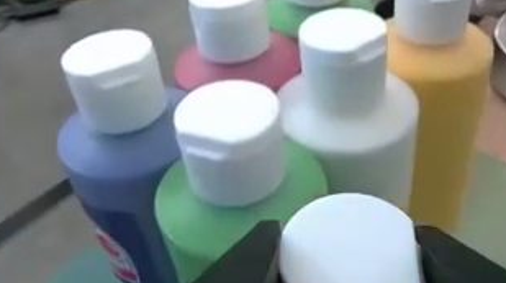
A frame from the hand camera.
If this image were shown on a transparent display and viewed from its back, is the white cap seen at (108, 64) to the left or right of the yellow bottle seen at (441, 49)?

right

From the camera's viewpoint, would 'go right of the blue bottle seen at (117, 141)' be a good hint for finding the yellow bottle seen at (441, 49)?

yes

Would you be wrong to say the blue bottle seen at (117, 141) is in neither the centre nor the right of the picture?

no

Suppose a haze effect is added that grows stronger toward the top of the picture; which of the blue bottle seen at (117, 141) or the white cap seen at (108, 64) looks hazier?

the white cap

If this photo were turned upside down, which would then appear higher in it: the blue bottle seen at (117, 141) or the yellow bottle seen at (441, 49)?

the blue bottle

